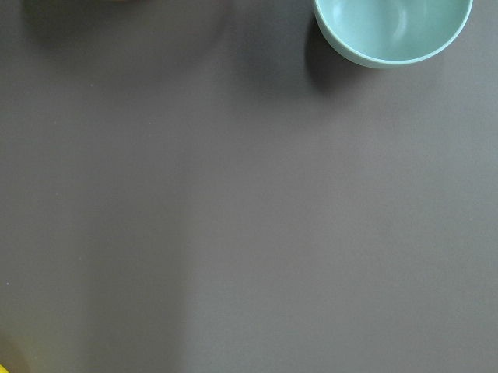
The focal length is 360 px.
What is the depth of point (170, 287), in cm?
33.6
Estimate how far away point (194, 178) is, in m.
0.339
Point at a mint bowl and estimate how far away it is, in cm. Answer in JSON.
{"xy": [393, 26], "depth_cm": 33.9}
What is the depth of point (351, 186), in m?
0.342
